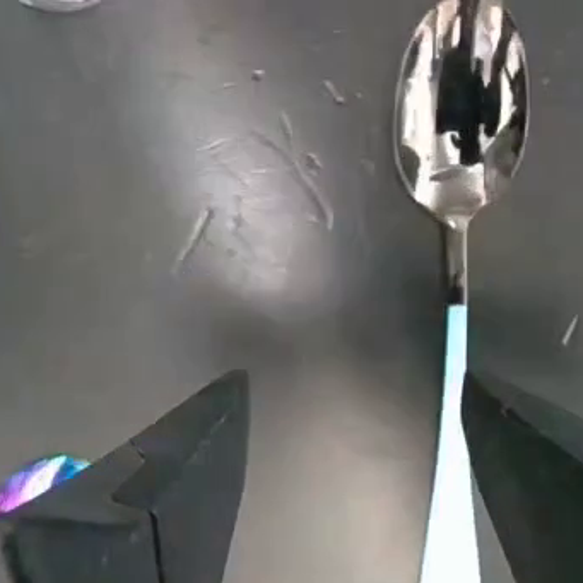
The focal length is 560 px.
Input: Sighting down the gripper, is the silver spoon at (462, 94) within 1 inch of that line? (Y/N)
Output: N
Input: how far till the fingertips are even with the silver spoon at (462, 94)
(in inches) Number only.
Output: 2.5
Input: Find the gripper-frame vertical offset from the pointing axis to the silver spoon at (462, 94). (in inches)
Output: up: 2.2
